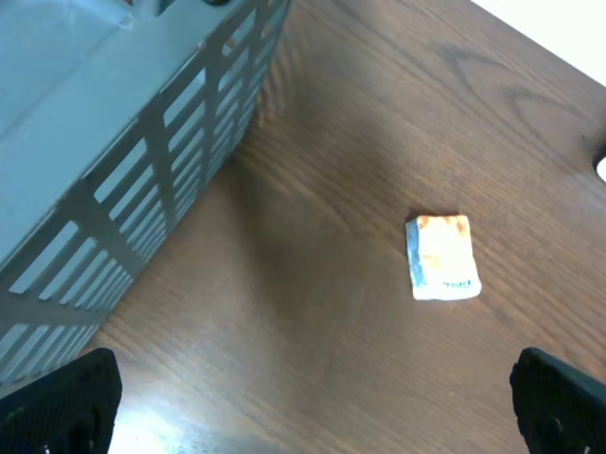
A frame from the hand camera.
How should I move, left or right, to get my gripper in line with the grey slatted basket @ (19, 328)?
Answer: left
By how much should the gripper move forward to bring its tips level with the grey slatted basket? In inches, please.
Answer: approx. 1.9 inches
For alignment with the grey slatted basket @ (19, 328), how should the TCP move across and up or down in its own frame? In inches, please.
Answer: 4.3 inches to the left, then 1.1 inches down
